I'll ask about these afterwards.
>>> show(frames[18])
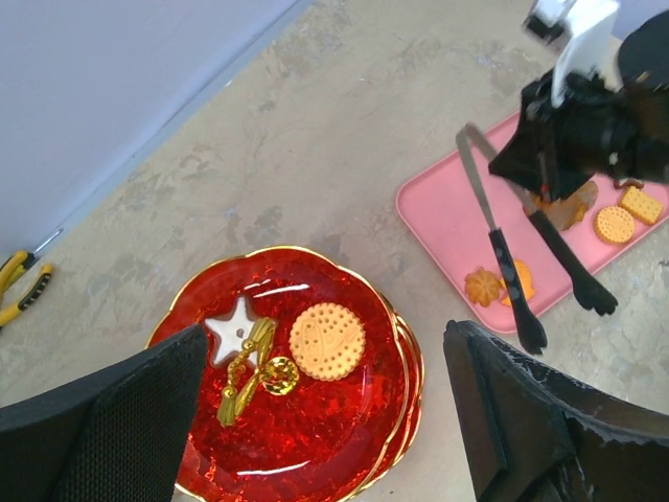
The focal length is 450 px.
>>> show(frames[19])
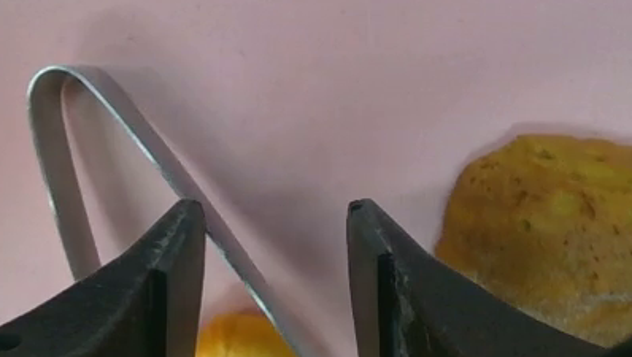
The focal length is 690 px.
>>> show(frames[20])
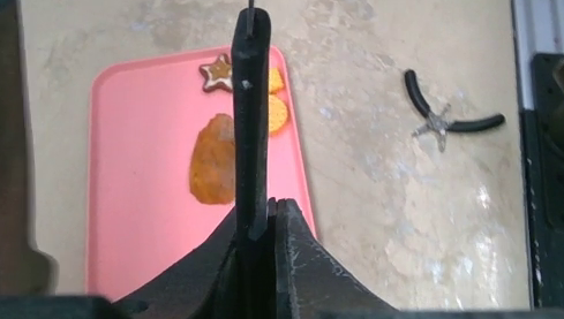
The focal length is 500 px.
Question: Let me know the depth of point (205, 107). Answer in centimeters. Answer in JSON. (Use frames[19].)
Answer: {"answer_cm": 16.8}

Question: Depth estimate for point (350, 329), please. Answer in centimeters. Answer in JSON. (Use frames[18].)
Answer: {"answer_cm": 28.3}

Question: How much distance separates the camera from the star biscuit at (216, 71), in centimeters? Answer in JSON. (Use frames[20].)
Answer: {"answer_cm": 54.7}

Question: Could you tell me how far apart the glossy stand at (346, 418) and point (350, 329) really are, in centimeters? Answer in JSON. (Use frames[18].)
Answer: {"answer_cm": 5.3}

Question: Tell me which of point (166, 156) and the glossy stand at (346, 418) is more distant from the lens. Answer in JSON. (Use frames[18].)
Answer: {"answer": "point (166, 156)"}

